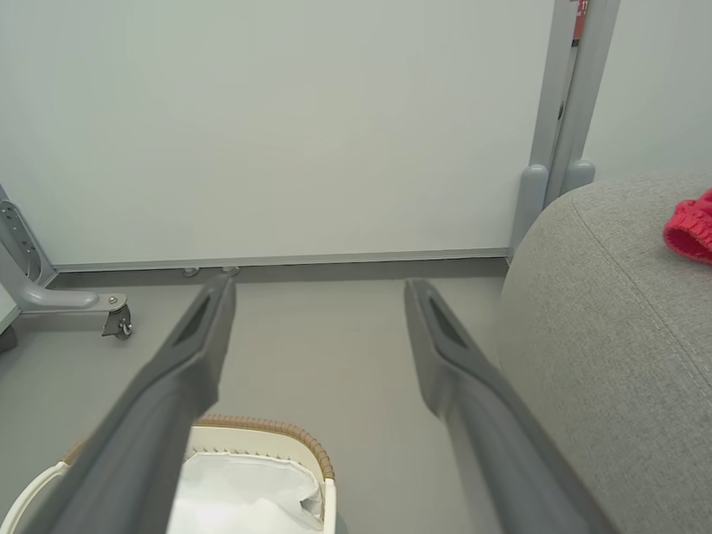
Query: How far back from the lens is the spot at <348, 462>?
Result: 22.2 inches.
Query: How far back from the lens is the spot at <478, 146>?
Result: 26.7 inches.
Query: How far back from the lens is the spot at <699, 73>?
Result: 24.3 inches.
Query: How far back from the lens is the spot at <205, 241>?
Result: 31.2 inches.
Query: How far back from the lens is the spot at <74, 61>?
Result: 23.3 inches.
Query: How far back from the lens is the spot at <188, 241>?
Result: 31.2 inches.
